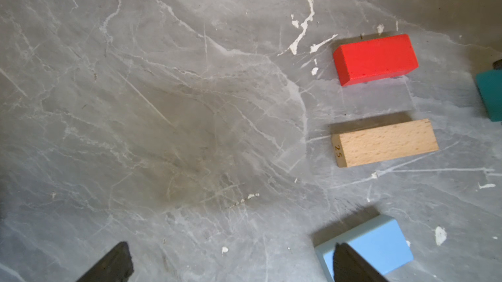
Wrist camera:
forward gap from the jaw tips along the gripper's axis to the tan wood block near (386, 142) (centimeters)	8.4
the red rectangular block near (382, 58) above/below tool axis (wrist cam) (centimeters; positive means down)	-5.7
the red rectangular block near (382, 58) lateral offset relative to the gripper (centimeters; positive means right)	12.6
